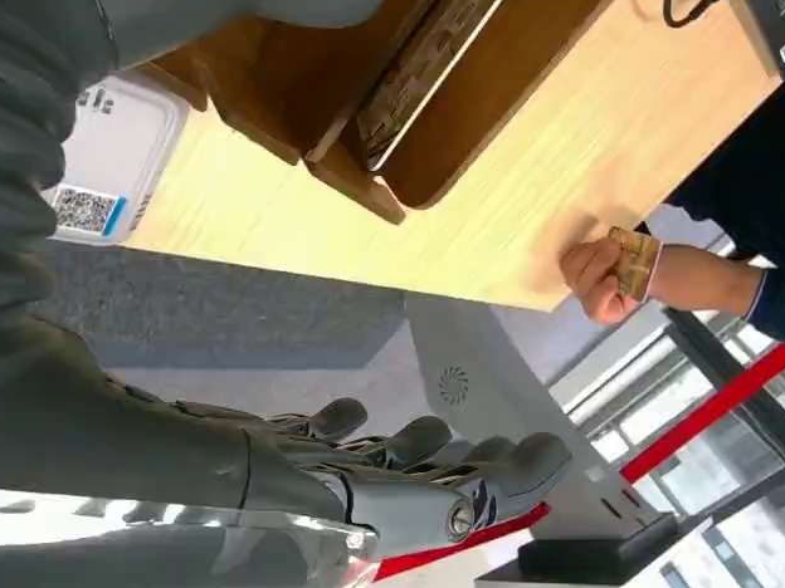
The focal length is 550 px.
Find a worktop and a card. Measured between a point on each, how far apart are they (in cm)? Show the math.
Worktop: at (540, 180), depth ≈ 41.8 cm
Card: at (637, 260), depth ≈ 50.4 cm
Difference across the image ≈ 12.3 cm
Depth difference = 50.4 − 41.8 = 8.6 cm
Total distance = √(difference across the image² + depth difference²) = √(12.3² + 8.6²) = 15.0 cm
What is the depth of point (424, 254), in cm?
41.6
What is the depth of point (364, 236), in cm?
36.6
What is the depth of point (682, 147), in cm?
49.1
